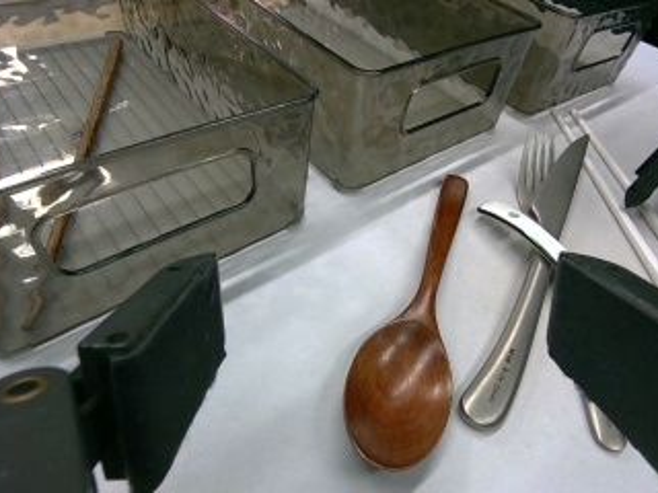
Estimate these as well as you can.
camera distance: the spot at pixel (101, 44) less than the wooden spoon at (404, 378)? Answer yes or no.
no
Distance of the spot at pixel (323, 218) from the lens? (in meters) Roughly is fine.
0.25
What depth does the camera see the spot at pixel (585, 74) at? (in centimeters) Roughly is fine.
35
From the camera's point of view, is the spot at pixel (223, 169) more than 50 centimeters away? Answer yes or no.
no
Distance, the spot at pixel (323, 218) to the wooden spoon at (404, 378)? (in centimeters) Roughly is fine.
11
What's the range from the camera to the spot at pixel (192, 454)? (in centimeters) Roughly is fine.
16
